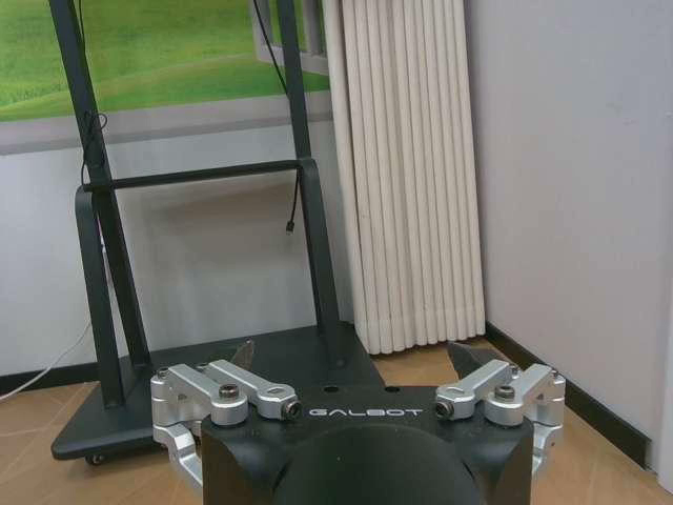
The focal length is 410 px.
[request] Would you say the surface at <650, 104> or the surface at <403, 235> is farther from the camera? Reply in plain English.
[reply] The surface at <403, 235> is further.
[request] Would you say the surface at <360, 115> or the surface at <564, 253> is farther from the camera? Reply in plain English.
[reply] The surface at <360, 115> is further.
[request] Would you say the surface at <483, 263> or the surface at <661, 95> is farther from the camera? Reply in plain English.
[reply] The surface at <483, 263> is further.
[request] How far from the camera would you say the surface at <36, 391> is in inches? A rough figure will do. Reply in plain English.
[reply] It's about 48in away.
[request] Based on this photo, what's the distance between the surface at <360, 115> and the surface at <403, 235> in inches? A rough figure will do. Reply in plain English.
[reply] Roughly 13in in a straight line.
[request] Can you estimate how far the surface at <650, 104> is from the surface at <564, 253> in inches? A rough figure will do. Reply in plain English.
[reply] approx 13in
